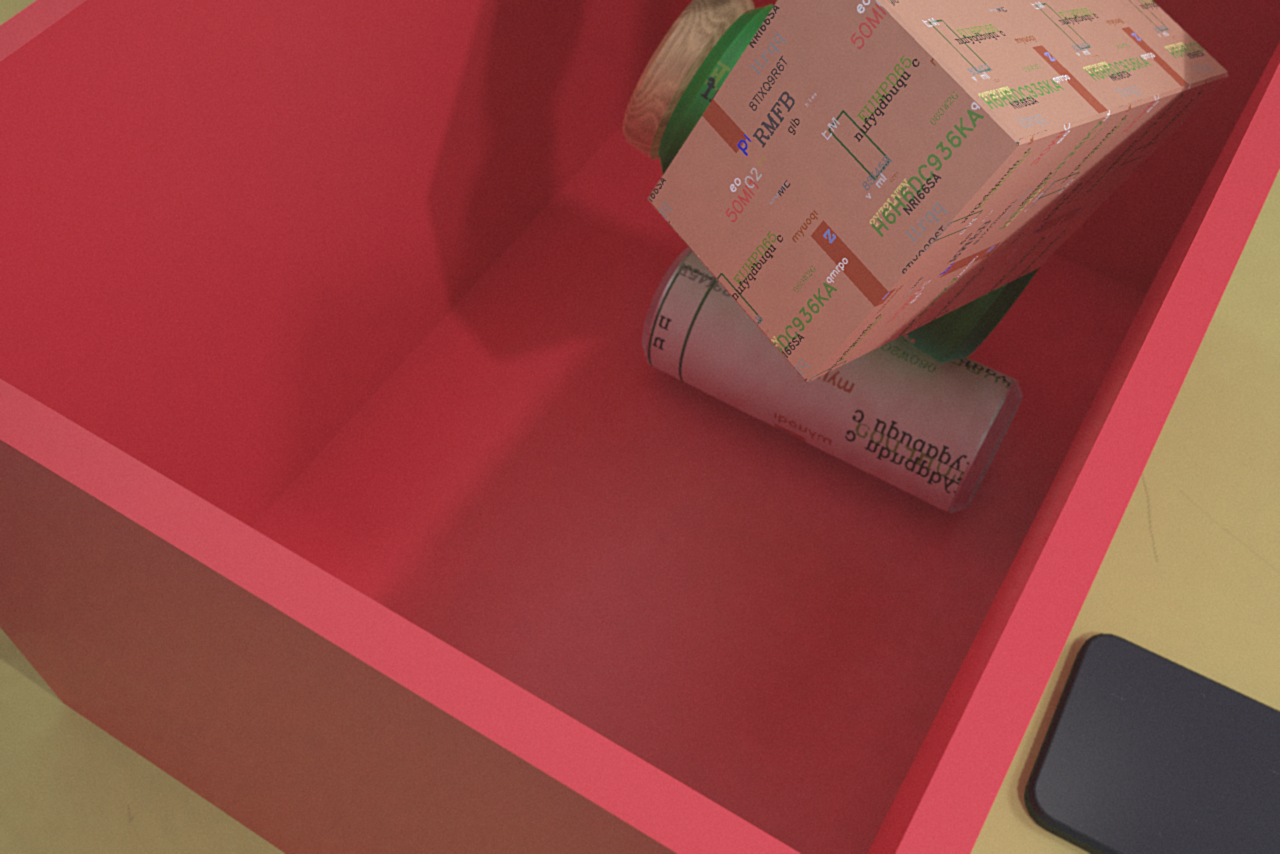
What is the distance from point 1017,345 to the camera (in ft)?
1.731

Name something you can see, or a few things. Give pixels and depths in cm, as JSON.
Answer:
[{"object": "can", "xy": [847, 408], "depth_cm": 45.5}]

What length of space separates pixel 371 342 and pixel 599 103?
0.160m

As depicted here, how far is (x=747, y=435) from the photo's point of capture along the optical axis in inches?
19.59

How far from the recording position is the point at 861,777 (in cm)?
42.0

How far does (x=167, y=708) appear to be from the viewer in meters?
0.331

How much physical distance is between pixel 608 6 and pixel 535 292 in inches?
4.77

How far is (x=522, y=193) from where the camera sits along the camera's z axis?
53.9 cm

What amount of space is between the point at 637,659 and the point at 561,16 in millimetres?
247

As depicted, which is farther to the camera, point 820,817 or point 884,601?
point 884,601

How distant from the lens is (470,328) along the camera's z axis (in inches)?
20.64

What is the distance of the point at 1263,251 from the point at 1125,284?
0.071 meters

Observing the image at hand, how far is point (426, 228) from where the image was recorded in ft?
1.581

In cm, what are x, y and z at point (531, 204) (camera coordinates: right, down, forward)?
(-4.6, -9.5, 55.1)

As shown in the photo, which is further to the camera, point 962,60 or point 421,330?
point 421,330

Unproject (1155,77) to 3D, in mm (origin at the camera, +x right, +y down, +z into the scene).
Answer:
(126, -85, 316)

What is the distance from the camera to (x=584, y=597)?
455mm
